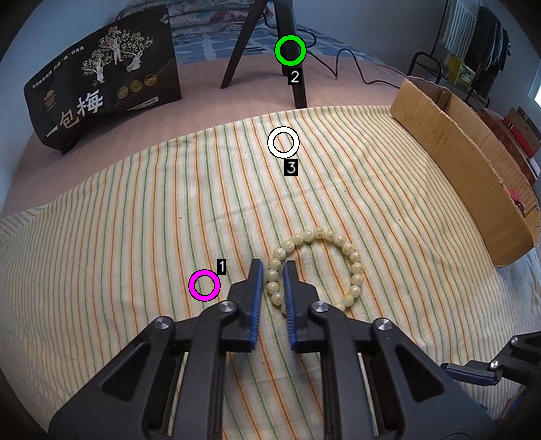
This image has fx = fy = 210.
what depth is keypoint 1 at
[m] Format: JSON {"estimate_m": 0.114}
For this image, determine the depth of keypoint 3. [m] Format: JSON {"estimate_m": 0.182}
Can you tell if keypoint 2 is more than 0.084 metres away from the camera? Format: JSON {"estimate": true}
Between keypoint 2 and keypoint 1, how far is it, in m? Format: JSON {"estimate_m": 0.253}
